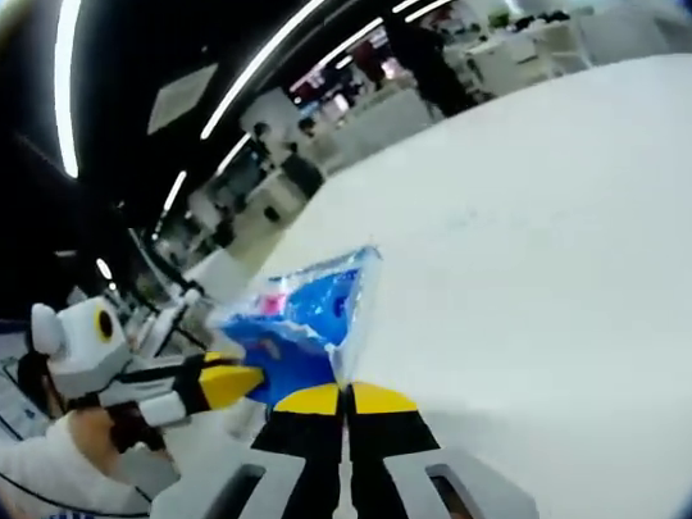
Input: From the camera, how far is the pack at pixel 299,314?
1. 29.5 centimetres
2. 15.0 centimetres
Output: 2
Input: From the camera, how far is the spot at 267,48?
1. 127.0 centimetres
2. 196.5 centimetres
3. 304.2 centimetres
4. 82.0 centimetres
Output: 3
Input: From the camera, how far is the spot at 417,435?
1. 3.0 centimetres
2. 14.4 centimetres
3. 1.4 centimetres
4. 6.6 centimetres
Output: 4
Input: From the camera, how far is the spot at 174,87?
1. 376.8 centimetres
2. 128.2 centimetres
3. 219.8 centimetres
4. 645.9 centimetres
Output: 3
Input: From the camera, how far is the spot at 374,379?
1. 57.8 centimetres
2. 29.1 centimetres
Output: 2
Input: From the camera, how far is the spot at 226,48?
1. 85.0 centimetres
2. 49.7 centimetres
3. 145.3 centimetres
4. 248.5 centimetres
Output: 4
